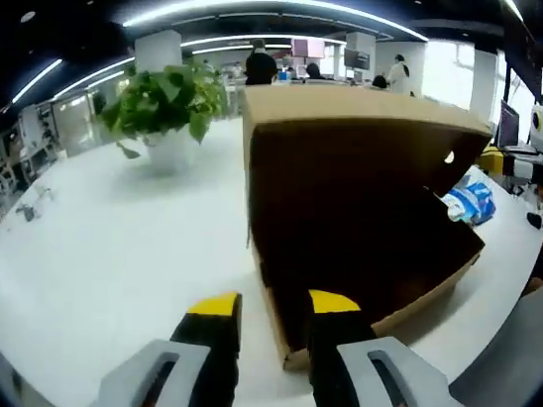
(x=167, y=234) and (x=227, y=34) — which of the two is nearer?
(x=167, y=234)

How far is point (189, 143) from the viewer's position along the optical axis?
1.728 ft

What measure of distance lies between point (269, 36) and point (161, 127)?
6.269 m

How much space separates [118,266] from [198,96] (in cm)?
44.2

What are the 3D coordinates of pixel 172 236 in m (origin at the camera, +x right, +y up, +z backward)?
(-0.176, -0.059, -0.341)

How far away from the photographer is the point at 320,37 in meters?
4.671

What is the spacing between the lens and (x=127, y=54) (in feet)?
11.381

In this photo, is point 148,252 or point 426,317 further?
point 148,252

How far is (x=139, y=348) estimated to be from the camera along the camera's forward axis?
0.574ft

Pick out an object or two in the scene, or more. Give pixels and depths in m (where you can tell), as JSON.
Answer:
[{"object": "potted plant", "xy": [162, 103], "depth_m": 0.386}, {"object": "white table", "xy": [117, 252], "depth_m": 0.303}, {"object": "brown cardboard shoe box", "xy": [367, 192]}]

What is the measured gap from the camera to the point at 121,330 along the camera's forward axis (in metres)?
0.189

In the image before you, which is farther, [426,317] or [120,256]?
[120,256]

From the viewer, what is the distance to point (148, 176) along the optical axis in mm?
535

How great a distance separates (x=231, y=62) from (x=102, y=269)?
6.265 m

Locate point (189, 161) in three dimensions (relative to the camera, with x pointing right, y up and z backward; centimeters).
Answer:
(-23.5, 11.9, -56.1)

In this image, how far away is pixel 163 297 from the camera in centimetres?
24.2

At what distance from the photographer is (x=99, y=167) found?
641 millimetres

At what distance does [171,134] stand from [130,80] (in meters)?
0.193
